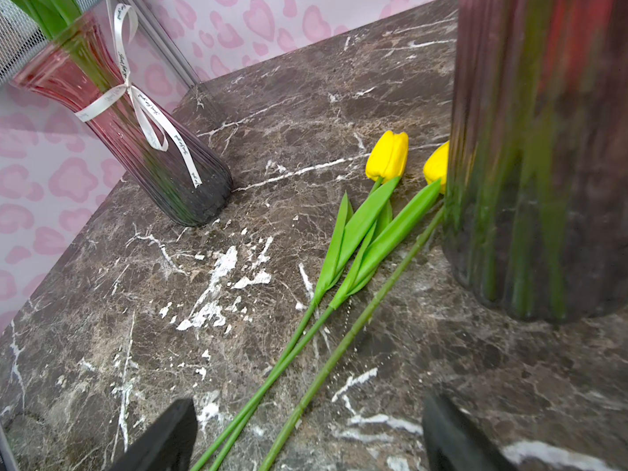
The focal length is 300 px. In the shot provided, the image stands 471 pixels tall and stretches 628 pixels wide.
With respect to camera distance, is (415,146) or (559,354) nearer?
(559,354)

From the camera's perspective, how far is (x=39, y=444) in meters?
0.317

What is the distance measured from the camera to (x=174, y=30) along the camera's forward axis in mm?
711

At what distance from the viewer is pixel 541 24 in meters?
0.081

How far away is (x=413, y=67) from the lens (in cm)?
38.0

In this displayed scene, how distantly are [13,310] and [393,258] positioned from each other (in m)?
0.751

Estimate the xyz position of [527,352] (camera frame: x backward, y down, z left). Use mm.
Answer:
(-175, 64, -124)

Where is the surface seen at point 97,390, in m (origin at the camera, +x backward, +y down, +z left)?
(-0.321, 0.164, 0.245)

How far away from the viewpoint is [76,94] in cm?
28.0

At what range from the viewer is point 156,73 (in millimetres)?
744

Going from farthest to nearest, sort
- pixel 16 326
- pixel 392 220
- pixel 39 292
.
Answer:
pixel 39 292 > pixel 16 326 > pixel 392 220

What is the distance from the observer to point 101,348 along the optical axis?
14.20 inches

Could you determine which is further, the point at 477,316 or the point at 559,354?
the point at 477,316

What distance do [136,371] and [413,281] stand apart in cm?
29.9

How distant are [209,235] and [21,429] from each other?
31.9 centimetres

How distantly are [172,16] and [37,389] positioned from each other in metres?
0.729

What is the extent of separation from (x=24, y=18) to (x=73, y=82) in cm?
37.4

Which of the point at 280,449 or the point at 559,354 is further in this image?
the point at 280,449

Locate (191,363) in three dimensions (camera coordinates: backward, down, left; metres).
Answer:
(-0.281, 0.117, 0.120)

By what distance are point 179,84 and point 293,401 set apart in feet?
2.727

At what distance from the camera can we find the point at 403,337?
0.210 meters

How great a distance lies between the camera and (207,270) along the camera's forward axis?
0.347 metres

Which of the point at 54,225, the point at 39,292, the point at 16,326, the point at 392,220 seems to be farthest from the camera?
the point at 54,225
